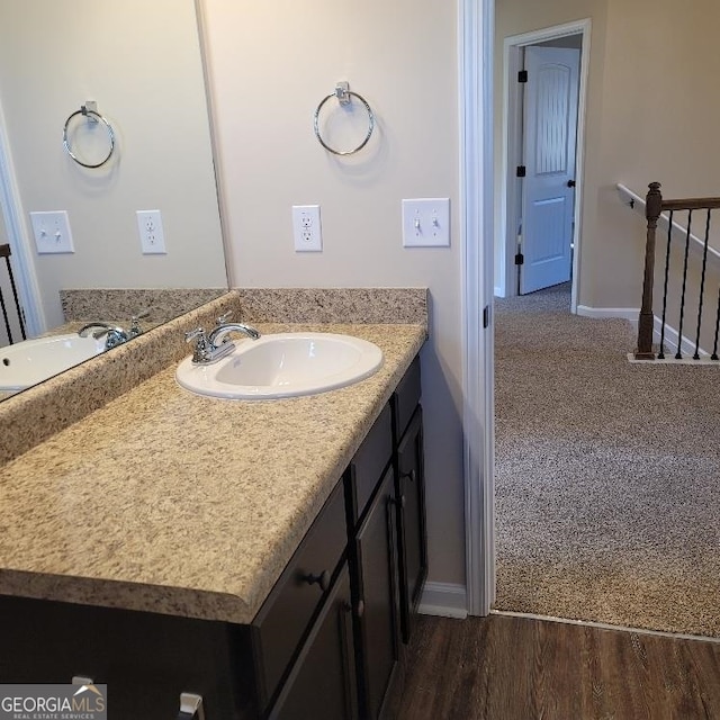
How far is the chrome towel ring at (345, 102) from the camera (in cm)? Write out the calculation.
Endpoints: (320, 145), (366, 100)
Real span ≈ 15.9 cm
Span in the image = √((366 − 320)² + (145 − 100)²) = 64 px
Focal length ≈ 660 px
Depth = focal length × real span ÷ span in the image = 660 × 15.9 ÷ 64 = 164.0 cm
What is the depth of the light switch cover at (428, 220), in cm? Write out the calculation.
Endpoints: (426, 198), (426, 247)
Real span ≈ 12.3 cm
Span in the image = 247 − 198 = 49 px
Depth = focal length × real span ÷ span in the image = 660 × 12.3 ÷ 49 = 165.7 cm
